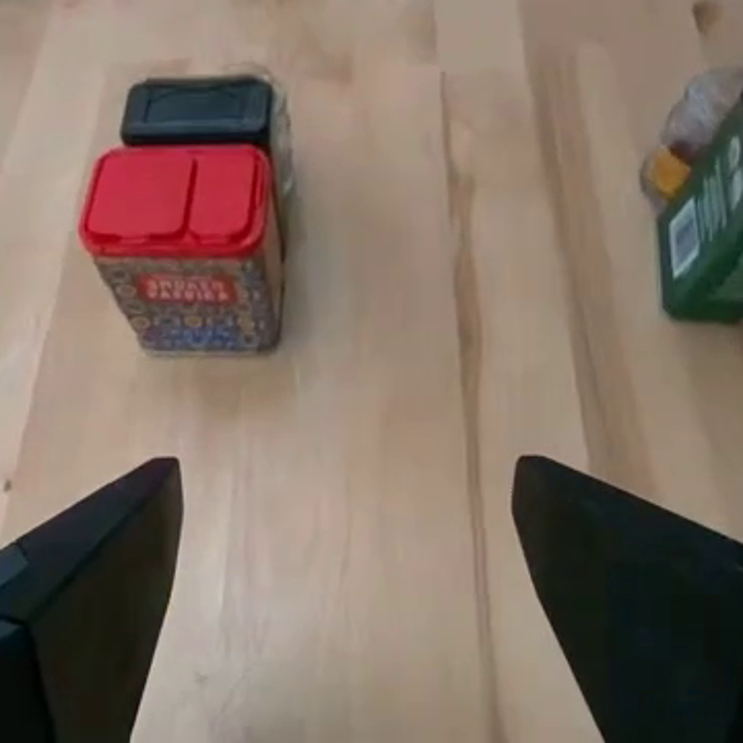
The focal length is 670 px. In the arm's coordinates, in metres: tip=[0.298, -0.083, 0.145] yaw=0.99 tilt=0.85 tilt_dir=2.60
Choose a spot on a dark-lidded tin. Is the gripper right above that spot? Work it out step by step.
Dark-lidded tin: at (207, 108)
Spot straight below the gripper: (328, 629)
Offset right in the image ≈ -0.041 m
Offset up in the image ≈ 0.174 m
Image right, in the arm's axes = (cos(yaw), sin(yaw)) = (cos(0.99), sin(0.99)) = (0.549, 0.836)
Image up, in the arm's axes = (-sin(yaw), cos(yaw)) = (-0.836, 0.549)
Move = offset right × image right + offset up × image up = -0.041 × (0.549, 0.836) + 0.174 × (-0.836, 0.549) = (-0.168, 0.061) m
Goal = tip + move = (0.298, -0.083) + (-0.168, 0.061) = (0.130, -0.022) m
Distance to move = √((-0.168)² + 0.061²) = 0.179 m
Lined up (within 0.02 m)? 0.179 ≥ 0.02, so no
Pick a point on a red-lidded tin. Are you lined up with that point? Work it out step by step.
Red-lidded tin: at (182, 246)
Spot straight below the gripper: (328, 629)
Offset right in the image ≈ -0.047 m
Offset up in the image ≈ 0.113 m
Image right, in the arm's axes = (cos(yaw), sin(yaw)) = (cos(0.99), sin(0.99)) = (0.549, 0.836)
Image up, in the arm's axes = (-sin(yaw), cos(yaw)) = (-0.836, 0.549)
Move = offset right × image right + offset up × image up = -0.047 × (0.549, 0.836) + 0.113 × (-0.836, 0.549) = (-0.120, 0.023) m
Goal = tip + move = (0.298, -0.083) + (-0.120, 0.023) = (0.178, -0.060) m
Distance to move = √((-0.120)² + 0.023²) = 0.122 m
Lined up (within 0.02 m)? 0.122 ≥ 0.02, so no
